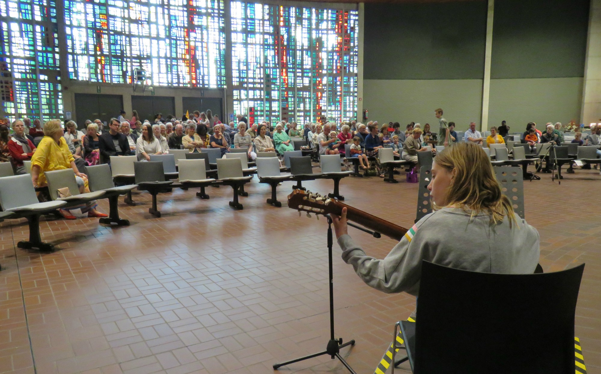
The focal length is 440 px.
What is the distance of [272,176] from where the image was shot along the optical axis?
8.86m

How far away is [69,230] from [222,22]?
18.6 metres

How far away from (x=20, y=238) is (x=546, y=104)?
27255mm

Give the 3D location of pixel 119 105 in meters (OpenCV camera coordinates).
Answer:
(-8.66, -3.88, 20.83)

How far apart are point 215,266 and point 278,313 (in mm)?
1504

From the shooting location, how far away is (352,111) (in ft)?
86.8

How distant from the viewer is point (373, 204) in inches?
346

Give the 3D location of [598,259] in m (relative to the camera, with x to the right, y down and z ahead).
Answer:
(3.55, 0.86, 5.20)

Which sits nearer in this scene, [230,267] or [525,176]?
[230,267]

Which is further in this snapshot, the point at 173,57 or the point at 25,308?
the point at 173,57

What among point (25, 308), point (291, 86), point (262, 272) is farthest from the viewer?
point (291, 86)

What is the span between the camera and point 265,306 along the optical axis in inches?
154

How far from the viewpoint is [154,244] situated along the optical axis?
5.93 metres

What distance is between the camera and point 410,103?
26.2 m

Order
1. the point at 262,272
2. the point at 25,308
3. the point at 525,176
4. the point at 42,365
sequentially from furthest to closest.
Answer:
the point at 525,176 → the point at 262,272 → the point at 25,308 → the point at 42,365

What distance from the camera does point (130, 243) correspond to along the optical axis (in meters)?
6.01

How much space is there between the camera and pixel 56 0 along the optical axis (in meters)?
18.2

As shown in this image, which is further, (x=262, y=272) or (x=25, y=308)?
(x=262, y=272)

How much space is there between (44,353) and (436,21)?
2704cm

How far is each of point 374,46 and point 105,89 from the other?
595 inches

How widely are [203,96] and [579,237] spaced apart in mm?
19527

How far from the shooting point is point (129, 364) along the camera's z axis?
2.98 m

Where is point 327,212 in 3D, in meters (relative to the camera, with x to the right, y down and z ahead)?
(0.13, 0.12, 2.09)
